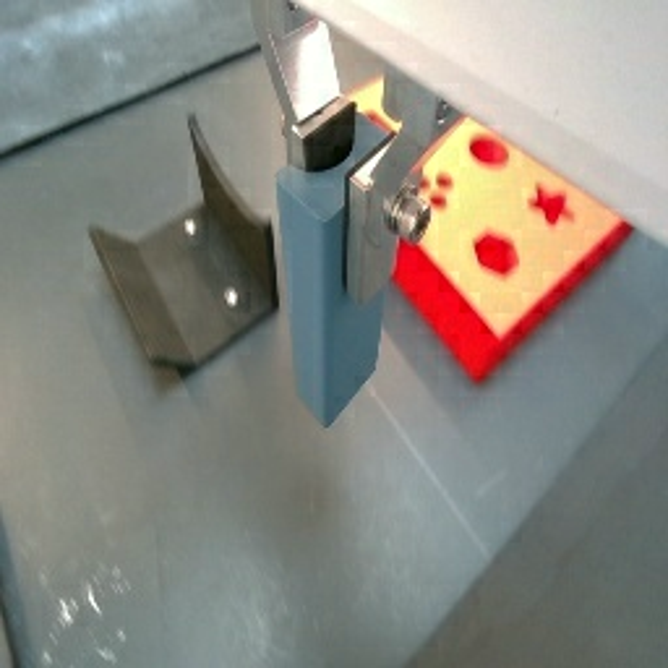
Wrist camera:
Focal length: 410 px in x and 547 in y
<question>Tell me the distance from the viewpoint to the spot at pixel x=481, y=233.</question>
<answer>Around 31.8 centimeters.</answer>
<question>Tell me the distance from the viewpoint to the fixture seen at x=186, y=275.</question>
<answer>Around 34.8 centimeters.</answer>
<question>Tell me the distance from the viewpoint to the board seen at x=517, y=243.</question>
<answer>Around 31.4 centimeters.</answer>
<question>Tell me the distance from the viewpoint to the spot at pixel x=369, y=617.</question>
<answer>Around 24.5 centimeters.</answer>
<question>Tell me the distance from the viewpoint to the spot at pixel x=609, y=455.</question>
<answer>Around 27.0 centimeters.</answer>
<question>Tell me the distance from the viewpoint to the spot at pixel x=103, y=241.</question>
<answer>Around 32.7 centimeters.</answer>
